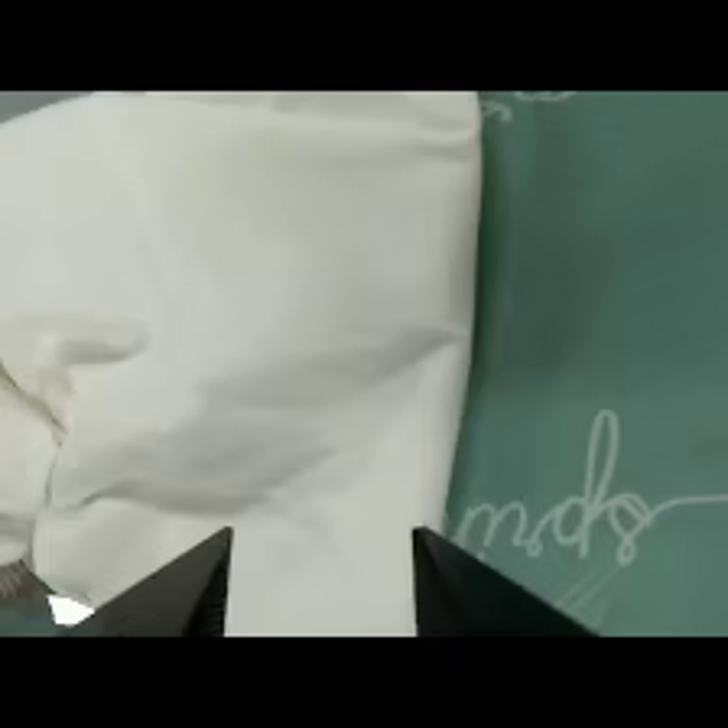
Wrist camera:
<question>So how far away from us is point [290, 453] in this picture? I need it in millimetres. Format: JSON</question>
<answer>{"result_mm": 297}</answer>
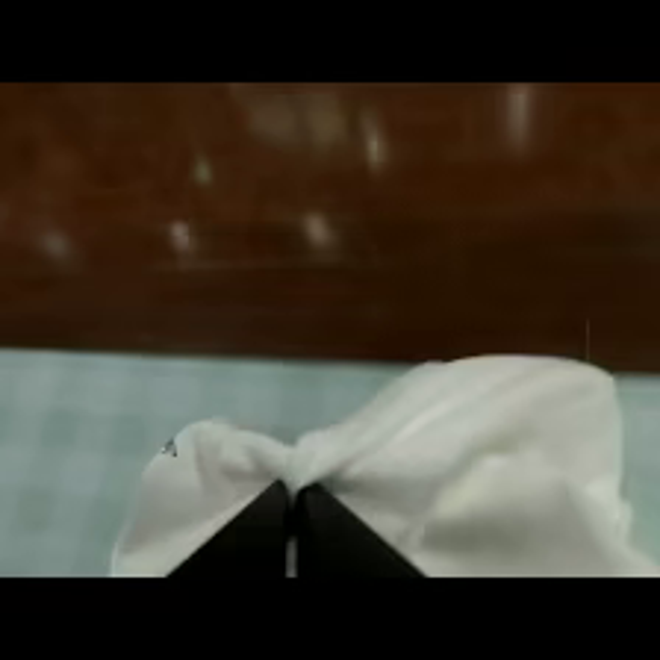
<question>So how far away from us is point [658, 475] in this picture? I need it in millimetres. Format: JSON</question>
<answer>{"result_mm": 468}</answer>
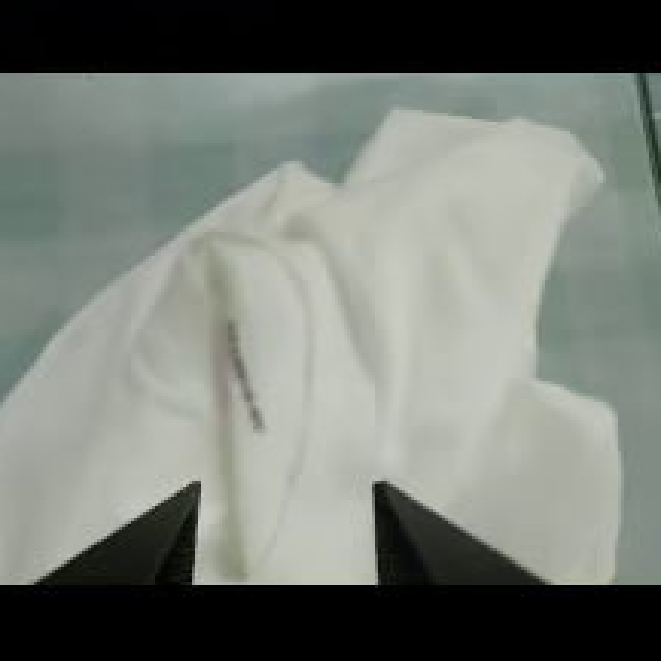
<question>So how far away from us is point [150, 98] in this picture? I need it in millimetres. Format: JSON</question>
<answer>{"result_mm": 344}</answer>
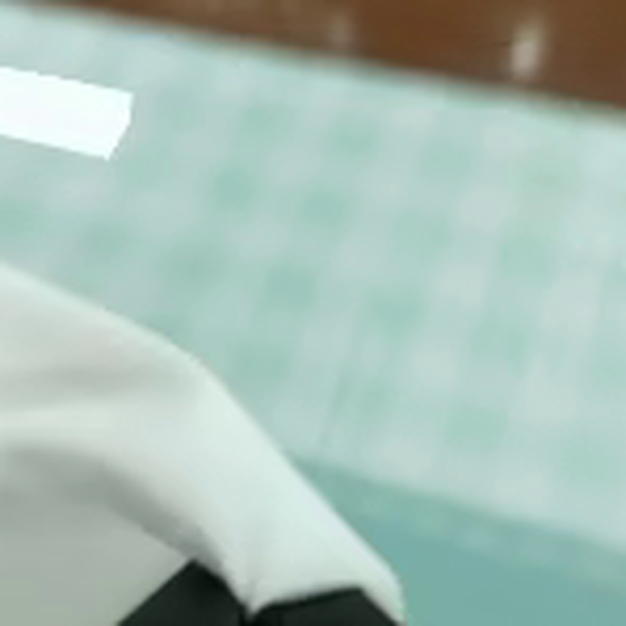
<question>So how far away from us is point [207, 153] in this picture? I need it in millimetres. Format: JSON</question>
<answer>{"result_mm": 768}</answer>
